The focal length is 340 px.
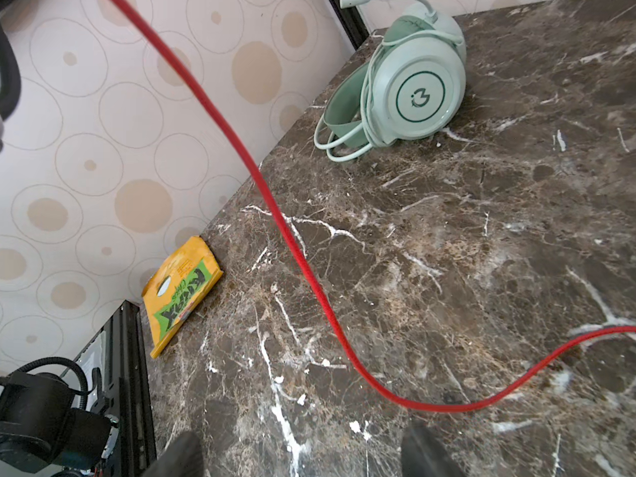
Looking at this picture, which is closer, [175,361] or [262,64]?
[175,361]

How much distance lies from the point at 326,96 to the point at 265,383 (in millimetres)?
513

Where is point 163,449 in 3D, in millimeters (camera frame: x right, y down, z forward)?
(-188, 239, 392)

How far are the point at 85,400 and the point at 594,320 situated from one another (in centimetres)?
60.9

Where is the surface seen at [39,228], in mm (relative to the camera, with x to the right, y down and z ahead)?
(-503, -17, 587)

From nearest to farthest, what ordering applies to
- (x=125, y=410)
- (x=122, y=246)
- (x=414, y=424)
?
(x=414, y=424) → (x=125, y=410) → (x=122, y=246)

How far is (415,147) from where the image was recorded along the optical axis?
427 millimetres

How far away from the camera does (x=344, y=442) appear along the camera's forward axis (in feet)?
0.89

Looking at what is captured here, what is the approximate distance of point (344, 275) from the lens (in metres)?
0.38

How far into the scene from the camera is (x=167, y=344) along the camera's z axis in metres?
0.51

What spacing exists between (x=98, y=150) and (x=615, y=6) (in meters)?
0.73

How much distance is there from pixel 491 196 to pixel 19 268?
2.498 ft

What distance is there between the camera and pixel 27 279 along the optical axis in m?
0.60

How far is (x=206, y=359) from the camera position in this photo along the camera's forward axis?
1.431 ft

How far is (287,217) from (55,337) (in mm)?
560

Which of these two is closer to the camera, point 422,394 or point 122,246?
point 422,394

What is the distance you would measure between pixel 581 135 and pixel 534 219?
0.284 ft

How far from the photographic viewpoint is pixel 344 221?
1.397 feet

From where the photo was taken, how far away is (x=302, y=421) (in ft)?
1.00

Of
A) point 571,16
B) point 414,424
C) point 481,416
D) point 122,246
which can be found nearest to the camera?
point 481,416

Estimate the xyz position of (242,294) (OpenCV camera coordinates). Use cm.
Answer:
(-10.7, 7.4, 46.8)

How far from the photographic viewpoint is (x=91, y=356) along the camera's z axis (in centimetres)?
63.9

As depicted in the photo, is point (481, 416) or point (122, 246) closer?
point (481, 416)
